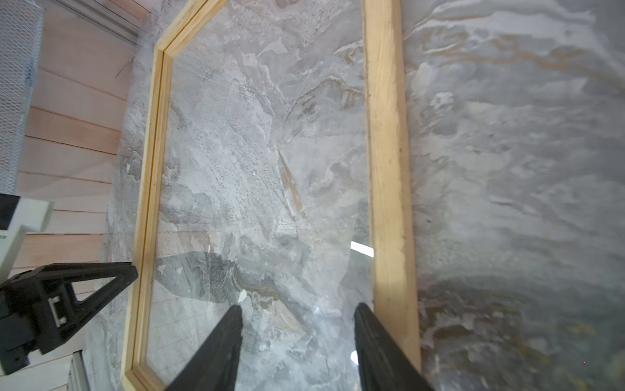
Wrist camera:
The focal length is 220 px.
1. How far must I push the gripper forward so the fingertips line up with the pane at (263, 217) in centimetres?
~8.4 centimeters
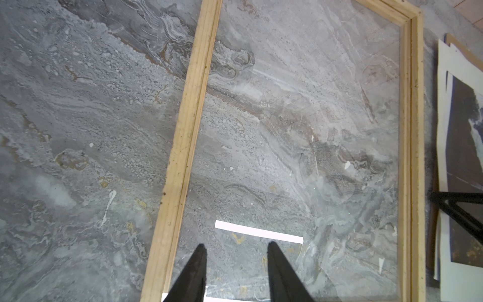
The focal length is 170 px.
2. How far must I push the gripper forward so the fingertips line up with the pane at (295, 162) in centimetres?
~11.5 centimeters
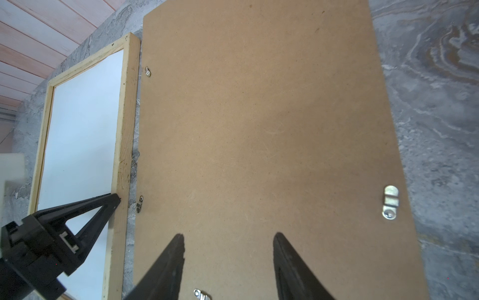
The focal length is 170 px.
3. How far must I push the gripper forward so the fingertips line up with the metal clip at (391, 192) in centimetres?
~3.6 centimeters
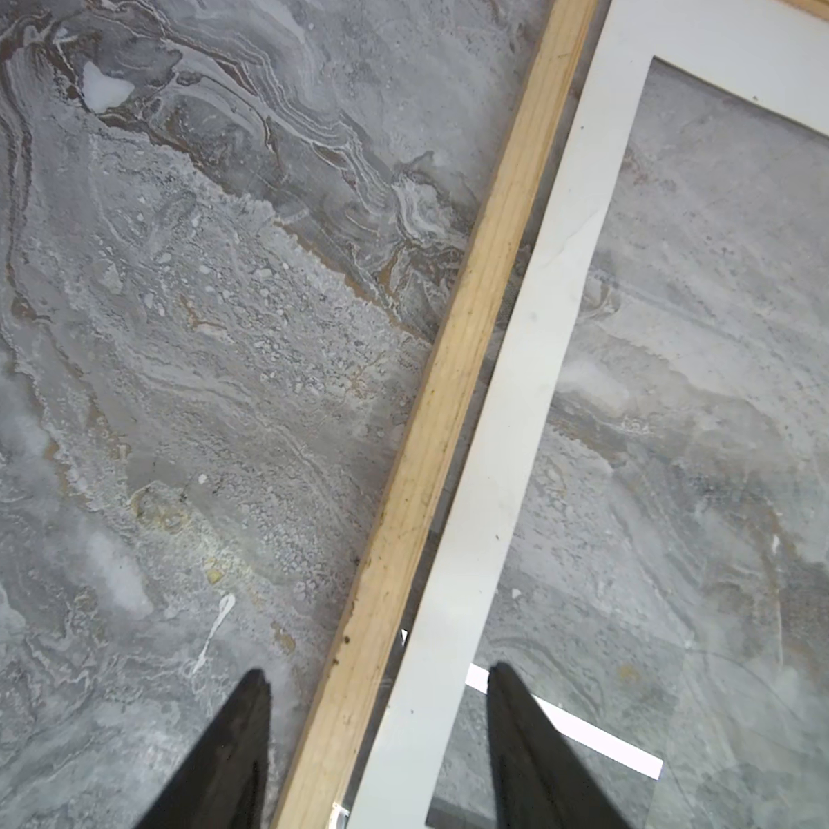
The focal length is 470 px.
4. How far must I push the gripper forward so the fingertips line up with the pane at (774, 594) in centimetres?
~7.7 centimeters
